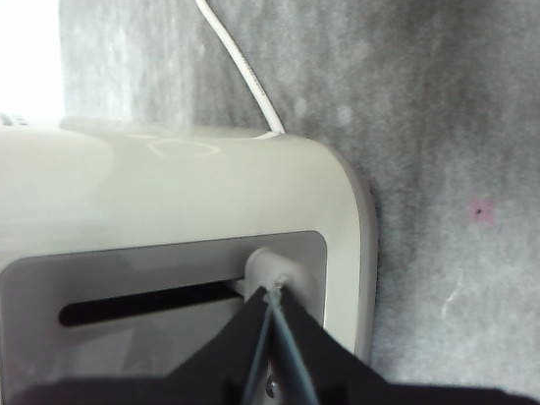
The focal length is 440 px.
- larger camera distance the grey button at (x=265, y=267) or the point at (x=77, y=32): The point at (x=77, y=32).
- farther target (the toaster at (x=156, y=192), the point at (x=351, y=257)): The point at (x=351, y=257).
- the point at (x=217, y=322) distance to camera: 15.3cm.
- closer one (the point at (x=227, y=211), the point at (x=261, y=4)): The point at (x=227, y=211).
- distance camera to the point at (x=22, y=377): 12.4cm.
